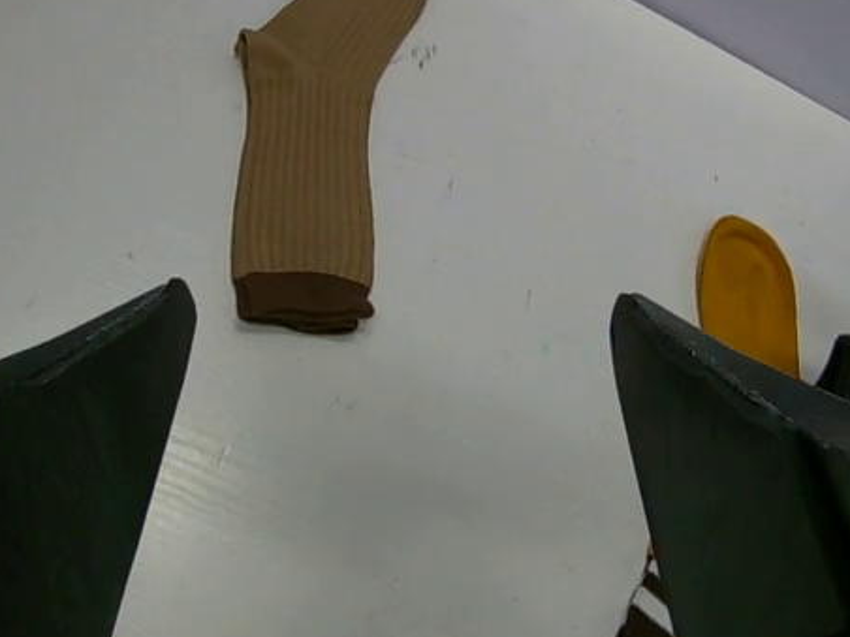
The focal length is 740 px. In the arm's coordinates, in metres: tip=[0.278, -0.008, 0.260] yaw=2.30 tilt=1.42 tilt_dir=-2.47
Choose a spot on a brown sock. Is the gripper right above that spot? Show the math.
Brown sock: pixel (316, 62)
Going straight down, the gripper lands at: (233, 499)
Error right in the picture ≈ 0.012 m
Error up in the picture ≈ 0.261 m
Picture right, in the arm's axes = (cos(yaw), sin(yaw)) = (cos(2.30), sin(2.30)) = (-0.666, 0.746)
Picture up, in the arm's axes = (-sin(yaw), cos(yaw)) = (-0.746, -0.666)
Move = error right × picture right + error up × picture up = 0.012 × (-0.666, 0.746) + 0.261 × (-0.746, -0.666) = (-0.203, -0.165) m
Target = tip + move = (0.278, -0.008) + (-0.203, -0.165) = (0.075, -0.173) m
Length of the move = √((-0.203)² + (-0.165)²) = 0.262 m
Lined up (within 0.02 m)? 0.262 ≥ 0.02, so no
